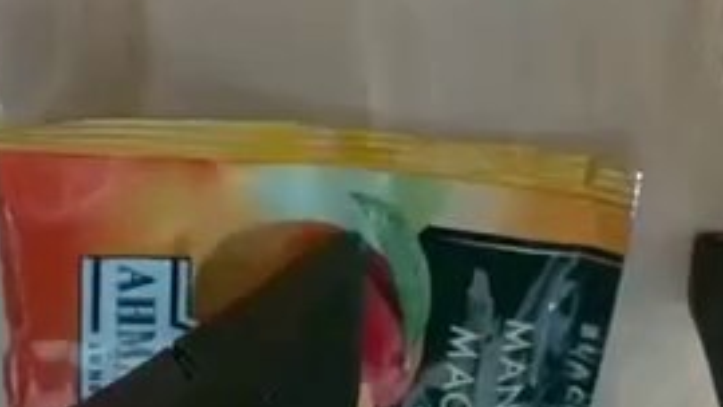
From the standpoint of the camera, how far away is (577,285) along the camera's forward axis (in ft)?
0.340

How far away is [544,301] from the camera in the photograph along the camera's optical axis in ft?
0.344

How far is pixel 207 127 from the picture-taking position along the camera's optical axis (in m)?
0.102

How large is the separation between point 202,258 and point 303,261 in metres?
0.015

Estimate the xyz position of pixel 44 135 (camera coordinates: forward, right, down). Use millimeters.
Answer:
(105, -36, -8)

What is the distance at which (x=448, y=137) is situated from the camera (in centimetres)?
10.0

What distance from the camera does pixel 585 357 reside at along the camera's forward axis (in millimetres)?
107

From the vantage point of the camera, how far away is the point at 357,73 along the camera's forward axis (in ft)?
0.322

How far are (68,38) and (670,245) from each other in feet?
0.241

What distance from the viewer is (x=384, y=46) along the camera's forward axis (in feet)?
0.316

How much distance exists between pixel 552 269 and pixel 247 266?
0.119 ft

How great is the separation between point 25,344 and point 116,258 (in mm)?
17

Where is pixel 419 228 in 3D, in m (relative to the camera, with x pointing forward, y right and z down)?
(0.103, 0.007, 0.003)

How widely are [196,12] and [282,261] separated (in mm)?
30

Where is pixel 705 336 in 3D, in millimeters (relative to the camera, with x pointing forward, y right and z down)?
(107, 43, 17)

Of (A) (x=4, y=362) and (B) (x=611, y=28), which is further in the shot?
(A) (x=4, y=362)

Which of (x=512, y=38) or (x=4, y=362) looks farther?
(x=4, y=362)

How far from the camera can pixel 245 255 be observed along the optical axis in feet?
0.348

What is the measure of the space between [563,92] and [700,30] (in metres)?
0.016

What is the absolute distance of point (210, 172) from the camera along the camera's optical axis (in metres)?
0.103
